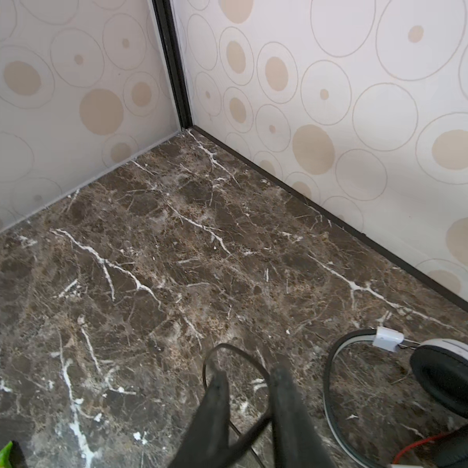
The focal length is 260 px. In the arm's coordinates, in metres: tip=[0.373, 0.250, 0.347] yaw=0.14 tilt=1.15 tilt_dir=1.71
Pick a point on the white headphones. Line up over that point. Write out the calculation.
White headphones: pixel (456, 373)
Going straight down, the gripper lands at: (249, 439)
Offset right in the image ≈ 0.256 m
Offset up in the image ≈ 0.055 m
Image right, in the arm's axes = (cos(yaw), sin(yaw)) = (cos(0.14), sin(0.14)) = (0.990, 0.140)
Image up, in the arm's axes = (-sin(yaw), cos(yaw)) = (-0.140, 0.990)
Move = offset right · image right + offset up · image up = 0.256 · (0.990, 0.140) + 0.055 · (-0.140, 0.990) = (0.246, 0.090) m
Target = tip + move = (0.373, 0.250) + (0.246, 0.090) = (0.619, 0.340) m
Distance to move = √(0.246² + 0.090²) = 0.262 m
Lined up already (within 0.02 m)? 0.262 ≥ 0.02, so no
